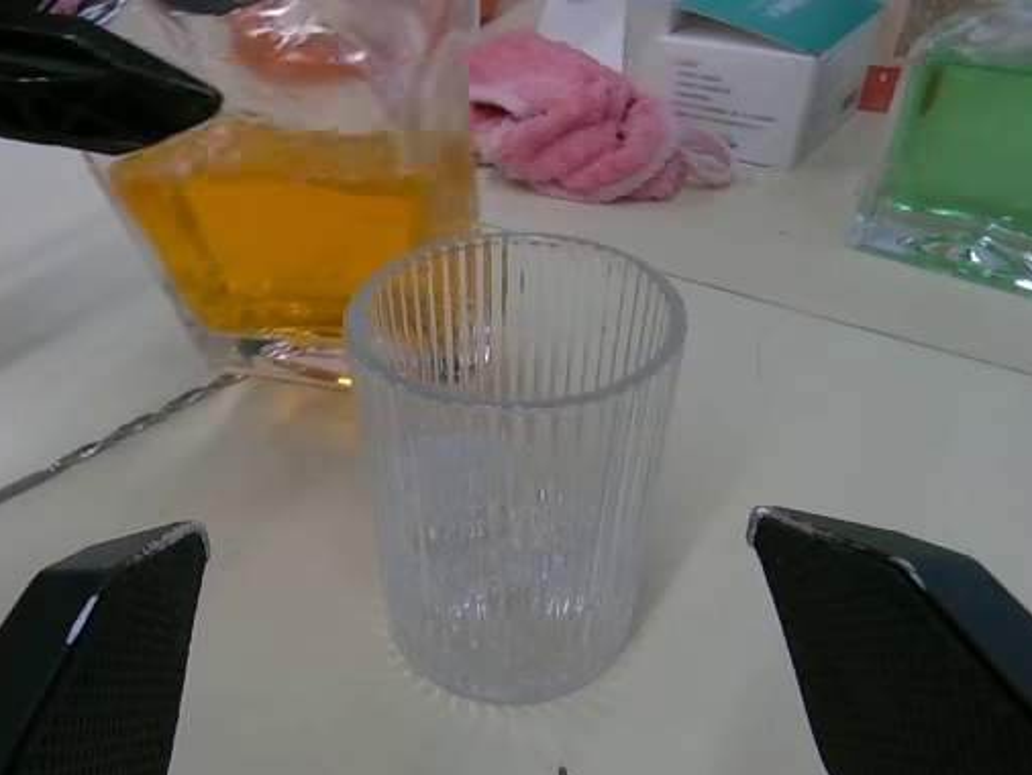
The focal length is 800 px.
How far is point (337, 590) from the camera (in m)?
0.226
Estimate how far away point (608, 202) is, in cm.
39.3
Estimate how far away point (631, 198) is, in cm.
39.6
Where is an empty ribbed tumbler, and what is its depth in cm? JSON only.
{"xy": [517, 470], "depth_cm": 14.5}
